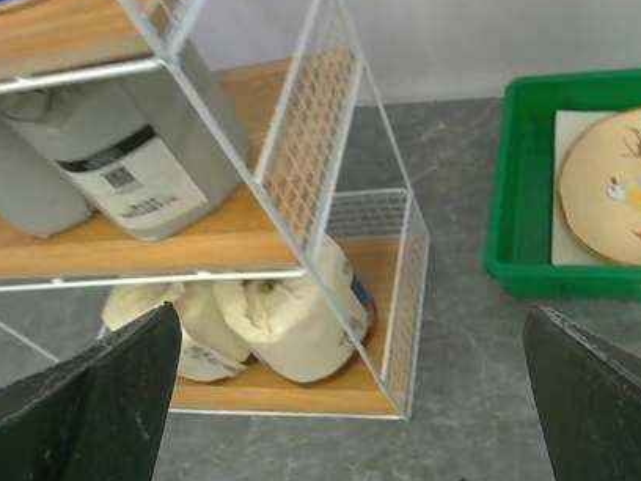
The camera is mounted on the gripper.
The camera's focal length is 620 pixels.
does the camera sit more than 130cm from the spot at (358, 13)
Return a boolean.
False
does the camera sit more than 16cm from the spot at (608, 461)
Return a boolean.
False
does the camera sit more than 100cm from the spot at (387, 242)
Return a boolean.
False
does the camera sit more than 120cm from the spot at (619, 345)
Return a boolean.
False
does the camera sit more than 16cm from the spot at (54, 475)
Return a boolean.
False
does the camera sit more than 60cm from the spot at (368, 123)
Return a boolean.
True
